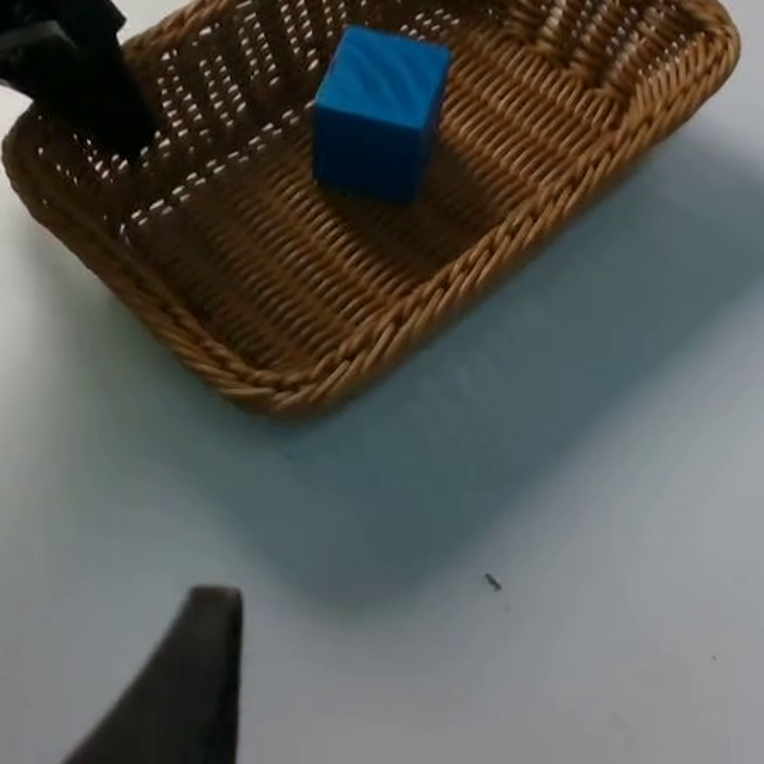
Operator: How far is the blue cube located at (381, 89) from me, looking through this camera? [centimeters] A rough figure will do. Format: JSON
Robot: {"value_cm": 46}
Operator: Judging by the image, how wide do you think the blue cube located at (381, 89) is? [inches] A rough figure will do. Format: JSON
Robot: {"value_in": 2}
